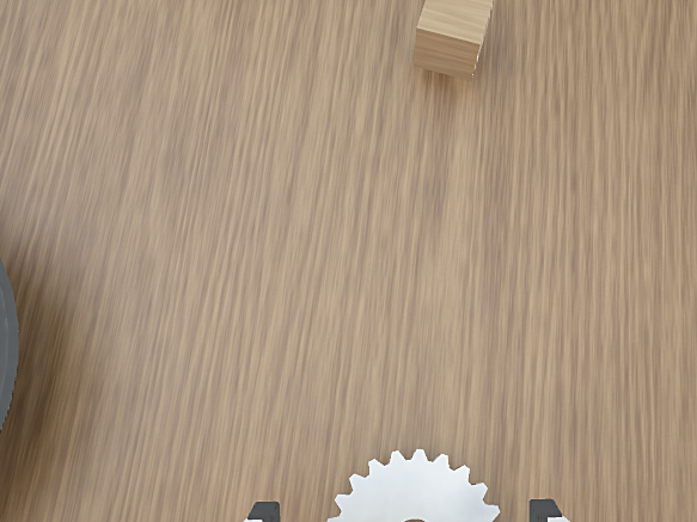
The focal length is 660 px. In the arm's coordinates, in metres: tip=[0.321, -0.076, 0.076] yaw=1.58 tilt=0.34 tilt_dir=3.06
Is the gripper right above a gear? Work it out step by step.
Gear: at (417, 499)
Spot straight below the gripper: (399, 505)
Gap right in the picture ≈ 0.006 m
Gap up in the picture ≈ 0.002 m
Picture right, in the arm's axes = (cos(yaw), sin(yaw)) = (cos(1.58), sin(1.58)) = (-0.009, 1.000)
Picture up, in the arm's axes = (-sin(yaw), cos(yaw)) = (-1.000, -0.009)
Move = gap right × picture right + gap up × picture up = 0.006 × (-0.009, 1.000) + 0.002 × (-1.000, -0.009) = (-0.002, 0.006) m
Goal = tip + move = (0.321, -0.076) + (-0.002, 0.006) = (0.319, -0.070) m
Length of the move = √((-0.002)² + 0.006²) = 0.006 m
Lined up (within 0.02 m)? 0.006 < 0.02, so yes
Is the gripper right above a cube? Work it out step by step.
Cube: at (451, 36)
Spot straight below the gripper: (399, 505)
Gap right in the picture ≈ 0.020 m
Gap up in the picture ≈ 0.154 m
Picture right, in the arm's axes = (cos(yaw), sin(yaw)) = (cos(1.58), sin(1.58)) = (-0.009, 1.000)
Picture up, in the arm's axes = (-sin(yaw), cos(yaw)) = (-1.000, -0.009)
Move = gap right × picture right + gap up × picture up = 0.020 × (-0.009, 1.000) + 0.154 × (-1.000, -0.009) = (-0.154, 0.019) m
Goal = tip + move = (0.321, -0.076) + (-0.154, 0.019) = (0.167, -0.057) m
Length of the move = √((-0.154)² + 0.019²) = 0.155 m
Lined up (within 0.02 m)? 0.155 ≥ 0.02, so no
